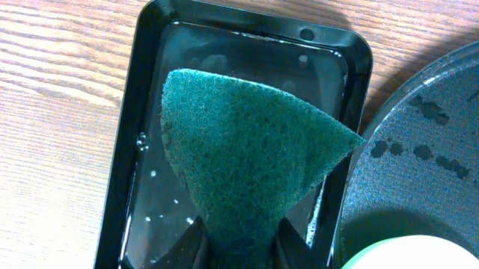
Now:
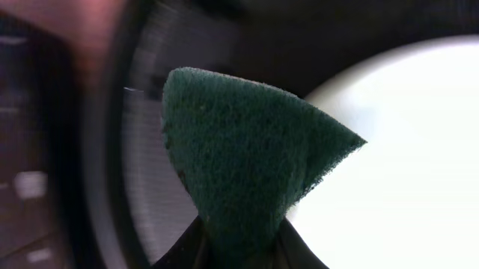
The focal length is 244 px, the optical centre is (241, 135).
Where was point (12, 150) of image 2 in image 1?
hidden
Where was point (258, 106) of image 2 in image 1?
moved
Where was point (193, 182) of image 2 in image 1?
on the gripper
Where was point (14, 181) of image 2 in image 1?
hidden
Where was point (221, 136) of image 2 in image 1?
moved
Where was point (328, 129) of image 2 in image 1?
on the gripper
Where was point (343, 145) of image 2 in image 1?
on the gripper
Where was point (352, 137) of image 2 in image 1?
on the gripper
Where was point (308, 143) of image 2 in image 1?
on the gripper
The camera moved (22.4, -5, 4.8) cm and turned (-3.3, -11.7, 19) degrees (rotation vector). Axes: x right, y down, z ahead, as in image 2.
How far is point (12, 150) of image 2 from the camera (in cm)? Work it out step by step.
In image 1: hidden, so can't triangulate
Depth by eye: about 16.9 cm
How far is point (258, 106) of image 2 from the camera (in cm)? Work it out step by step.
In image 1: it moved, so can't triangulate
Depth by eye: about 6.7 cm
